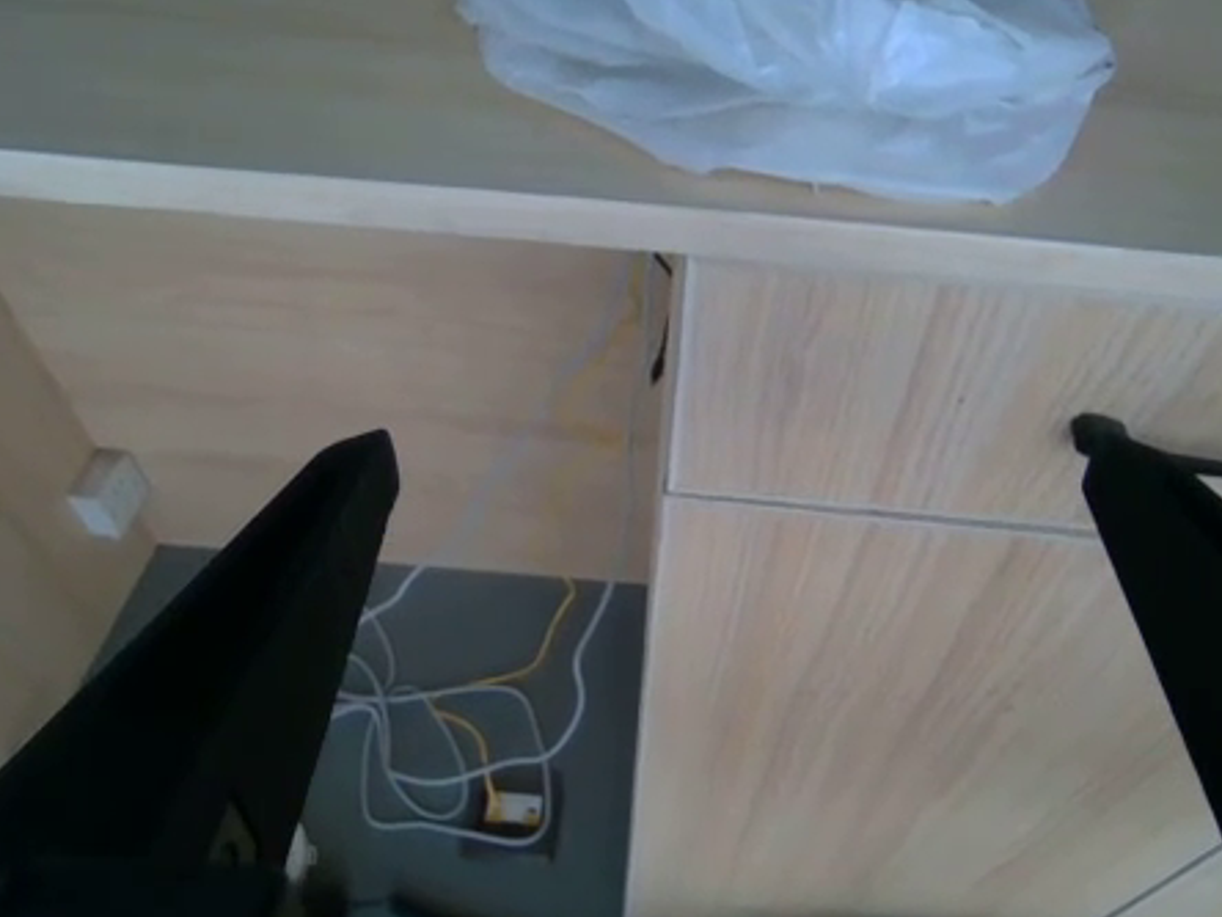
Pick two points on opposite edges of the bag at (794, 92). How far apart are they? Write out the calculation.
Actual size: about 20.0 cm
Opposite edges: (521, 92), (1094, 92)
Size in pixels = 1094 - 521 = 573 px
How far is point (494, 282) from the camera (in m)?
0.874
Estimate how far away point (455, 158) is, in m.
0.308
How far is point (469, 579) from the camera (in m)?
1.226
